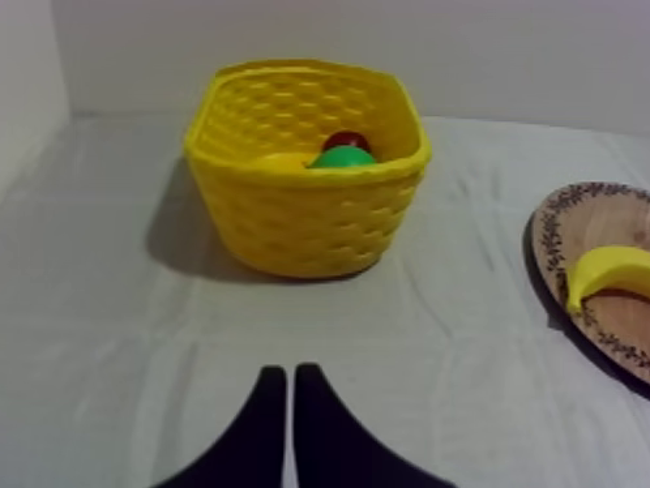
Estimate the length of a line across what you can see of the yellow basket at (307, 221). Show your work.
Physical size ≈ 16.3 cm
Edges: (192, 168), (424, 168)
Size in the image = 424 - 192 = 232 px
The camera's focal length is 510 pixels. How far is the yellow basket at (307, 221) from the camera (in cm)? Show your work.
Depth = focal length · physical size / size in the image = 510 · 16.3 / 232 = 35.8 cm
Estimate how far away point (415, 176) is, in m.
0.347
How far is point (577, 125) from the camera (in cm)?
61.8
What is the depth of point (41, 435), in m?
0.293
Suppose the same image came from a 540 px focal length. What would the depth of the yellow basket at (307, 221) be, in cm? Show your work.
Depth = focal length · physical size / size in the image = 540 · 16.3 / 232 = 37.9 cm
